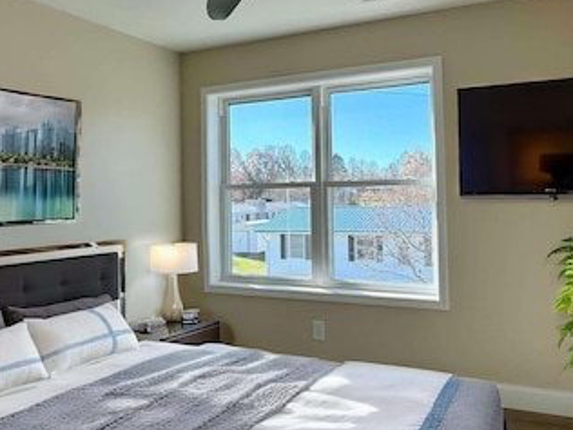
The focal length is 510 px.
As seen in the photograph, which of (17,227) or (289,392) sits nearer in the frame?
(289,392)

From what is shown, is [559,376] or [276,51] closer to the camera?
[559,376]

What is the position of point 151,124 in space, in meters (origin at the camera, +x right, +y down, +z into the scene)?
(-1.05, -0.74, 4.23)

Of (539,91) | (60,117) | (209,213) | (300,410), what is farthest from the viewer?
(209,213)

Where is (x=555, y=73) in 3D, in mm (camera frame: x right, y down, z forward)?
(1710, -896, 2946)

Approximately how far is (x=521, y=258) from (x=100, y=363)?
2.56 m

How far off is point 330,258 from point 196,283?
1226 millimetres

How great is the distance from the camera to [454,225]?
3.34 m

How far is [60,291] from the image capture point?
3480mm

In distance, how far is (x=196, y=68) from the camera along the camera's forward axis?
4406 millimetres

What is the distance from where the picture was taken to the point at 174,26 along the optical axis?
12.4ft

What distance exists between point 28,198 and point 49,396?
1.35 m

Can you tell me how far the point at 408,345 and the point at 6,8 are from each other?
334 centimetres

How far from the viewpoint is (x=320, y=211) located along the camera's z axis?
13.1 feet

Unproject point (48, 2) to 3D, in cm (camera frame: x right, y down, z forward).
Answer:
(-147, -135, 338)

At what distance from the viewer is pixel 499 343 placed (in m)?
3.23

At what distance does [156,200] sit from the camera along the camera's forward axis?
4283 mm

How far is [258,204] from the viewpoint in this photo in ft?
14.2

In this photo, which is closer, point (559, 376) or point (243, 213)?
point (559, 376)

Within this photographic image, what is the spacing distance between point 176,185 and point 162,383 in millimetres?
2207

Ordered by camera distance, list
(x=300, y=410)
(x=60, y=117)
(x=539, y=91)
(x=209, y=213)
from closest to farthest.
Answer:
(x=300, y=410)
(x=539, y=91)
(x=60, y=117)
(x=209, y=213)

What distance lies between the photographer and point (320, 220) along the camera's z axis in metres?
3.99

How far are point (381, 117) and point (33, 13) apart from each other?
7.78 feet
